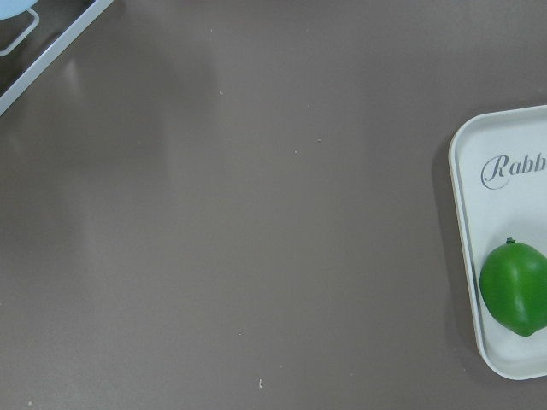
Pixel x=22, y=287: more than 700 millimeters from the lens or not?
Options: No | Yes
No
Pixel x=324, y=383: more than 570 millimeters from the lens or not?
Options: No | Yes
No
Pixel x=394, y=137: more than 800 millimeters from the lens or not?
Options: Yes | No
No
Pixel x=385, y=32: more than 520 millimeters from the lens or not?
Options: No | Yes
No
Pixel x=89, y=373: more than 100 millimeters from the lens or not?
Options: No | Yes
Yes
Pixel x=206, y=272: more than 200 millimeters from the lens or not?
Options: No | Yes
Yes
